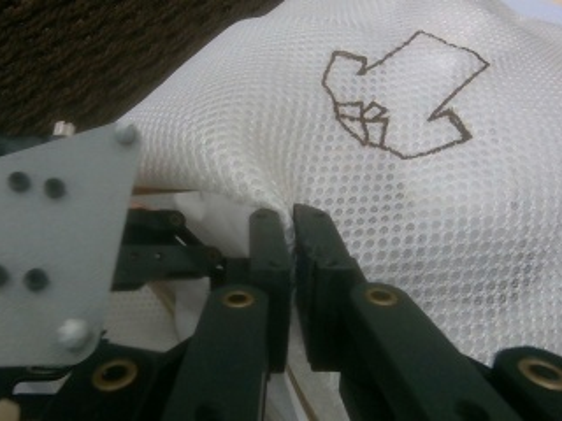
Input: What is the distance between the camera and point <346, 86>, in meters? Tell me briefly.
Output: From the lens, point <346, 86> is about 0.175 meters away.
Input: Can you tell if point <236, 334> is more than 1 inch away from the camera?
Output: Yep
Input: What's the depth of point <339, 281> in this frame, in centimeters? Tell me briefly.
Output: Relative to the camera, point <339, 281> sits at a depth of 8.0 centimeters.
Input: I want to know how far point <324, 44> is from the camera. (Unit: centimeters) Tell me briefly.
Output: The estimated depth of point <324, 44> from the camera is 18.6 centimeters.
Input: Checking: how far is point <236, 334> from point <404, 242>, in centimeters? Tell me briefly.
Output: Taking depth into account, point <236, 334> and point <404, 242> are 8.5 centimeters apart.
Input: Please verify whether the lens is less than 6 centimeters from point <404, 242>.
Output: Nope
